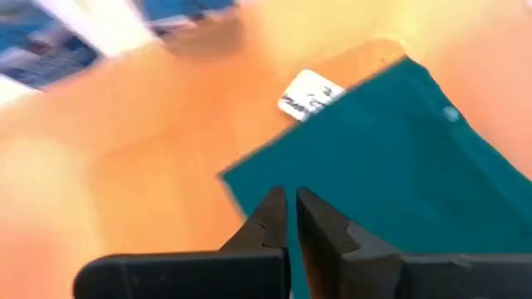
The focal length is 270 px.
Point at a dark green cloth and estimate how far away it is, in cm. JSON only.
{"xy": [391, 158], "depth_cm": 12.8}
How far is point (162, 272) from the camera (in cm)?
3.5
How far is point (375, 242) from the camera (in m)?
0.06
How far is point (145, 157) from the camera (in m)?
0.18
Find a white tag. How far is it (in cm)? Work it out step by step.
Pixel: (309, 94)
Edge pixels: (295, 118), (324, 77)
Size in the image = √((324 - 295)² + (118 - 77)²) = 50 px
Physical size ≈ 3.3 cm
Distance = focal length × physical size / size in the image = 270 × 3.3 / 50 = 17.8 cm
